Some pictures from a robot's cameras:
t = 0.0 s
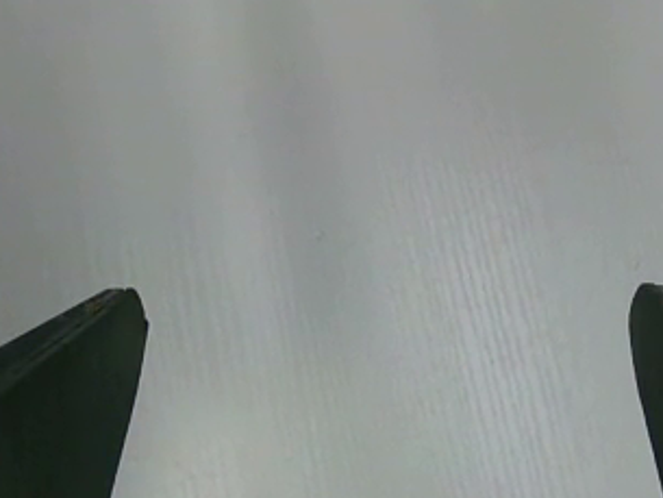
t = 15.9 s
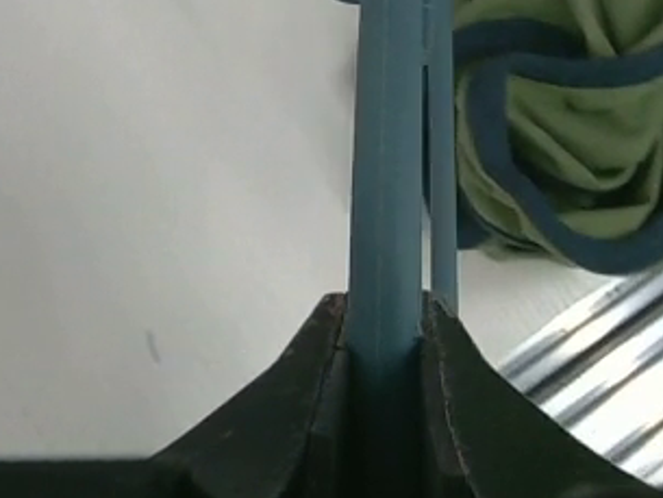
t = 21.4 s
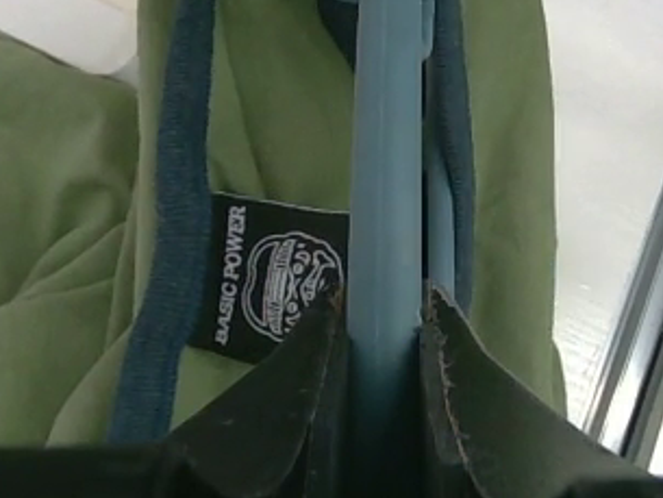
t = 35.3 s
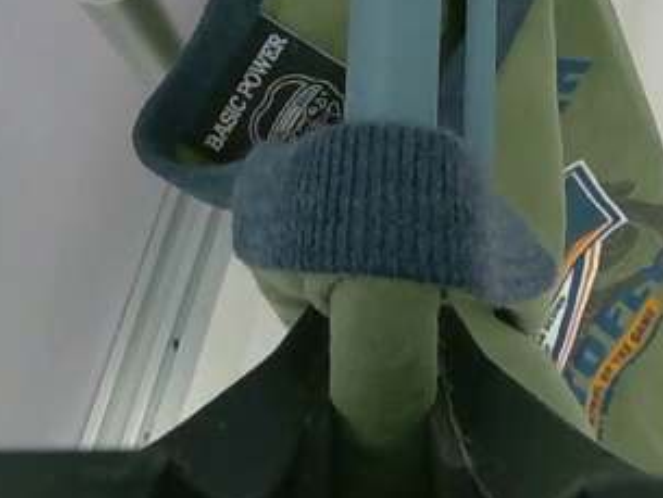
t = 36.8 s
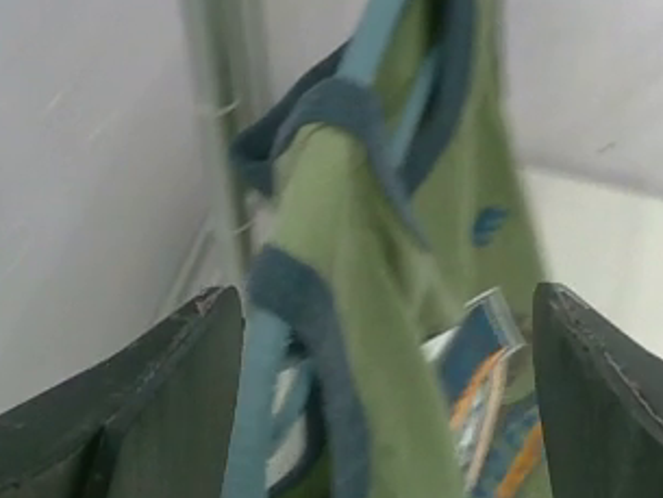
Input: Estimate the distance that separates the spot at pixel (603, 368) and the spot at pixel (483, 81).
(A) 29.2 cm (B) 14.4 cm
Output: A
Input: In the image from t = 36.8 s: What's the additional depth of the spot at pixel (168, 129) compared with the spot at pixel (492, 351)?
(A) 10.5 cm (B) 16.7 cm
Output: B
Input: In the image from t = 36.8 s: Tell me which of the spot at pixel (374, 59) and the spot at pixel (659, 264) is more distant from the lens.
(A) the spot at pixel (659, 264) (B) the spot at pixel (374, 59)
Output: A
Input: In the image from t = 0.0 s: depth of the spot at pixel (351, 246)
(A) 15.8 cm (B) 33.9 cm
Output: B
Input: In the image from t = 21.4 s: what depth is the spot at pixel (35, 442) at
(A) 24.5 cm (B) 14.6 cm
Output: A
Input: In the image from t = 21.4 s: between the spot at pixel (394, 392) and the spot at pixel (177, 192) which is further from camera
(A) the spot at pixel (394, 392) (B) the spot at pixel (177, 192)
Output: B
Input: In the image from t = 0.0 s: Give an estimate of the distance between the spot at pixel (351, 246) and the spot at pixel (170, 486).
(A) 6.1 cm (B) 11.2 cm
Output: B
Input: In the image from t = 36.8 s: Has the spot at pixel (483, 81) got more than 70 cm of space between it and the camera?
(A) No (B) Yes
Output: A
